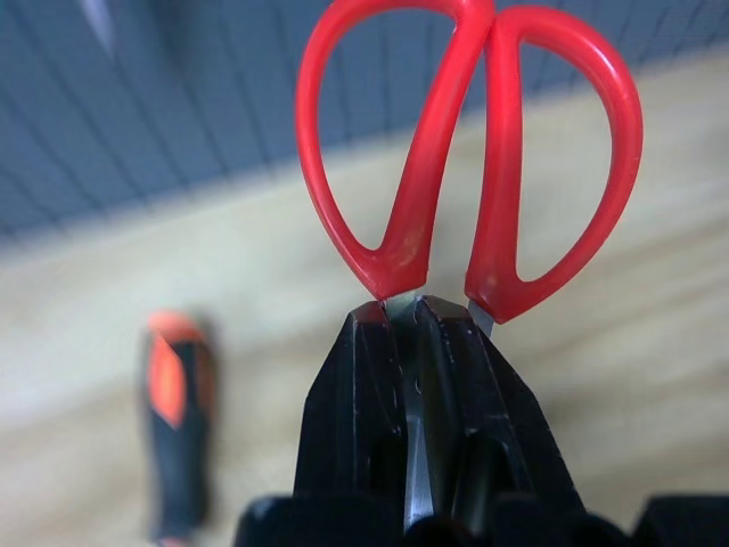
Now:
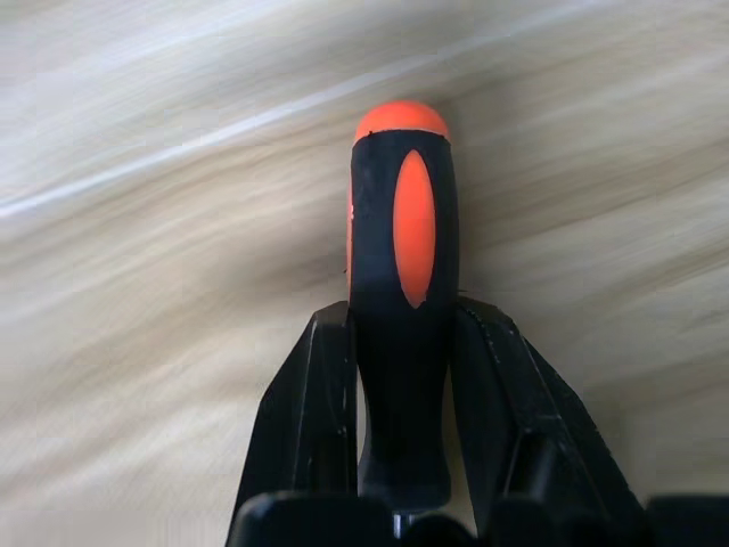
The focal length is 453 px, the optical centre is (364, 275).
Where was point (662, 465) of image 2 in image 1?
out of view
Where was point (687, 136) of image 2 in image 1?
hidden
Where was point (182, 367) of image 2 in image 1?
[126, 520]
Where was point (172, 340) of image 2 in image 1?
[123, 500]
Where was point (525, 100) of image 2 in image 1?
hidden
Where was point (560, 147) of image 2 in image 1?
hidden
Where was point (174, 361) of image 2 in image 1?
[121, 516]
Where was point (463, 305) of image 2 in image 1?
on the gripper
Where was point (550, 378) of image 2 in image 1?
on the gripper
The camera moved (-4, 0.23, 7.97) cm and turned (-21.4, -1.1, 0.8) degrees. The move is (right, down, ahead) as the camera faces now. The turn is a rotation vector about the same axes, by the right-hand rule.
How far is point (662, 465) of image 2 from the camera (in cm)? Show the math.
Same point in image 1: out of view, so can't triangulate
Depth by eye ≈ 9.9 cm
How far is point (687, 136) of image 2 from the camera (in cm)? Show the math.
Same point in image 1: hidden, so can't triangulate
Depth by eye ≈ 11.1 cm
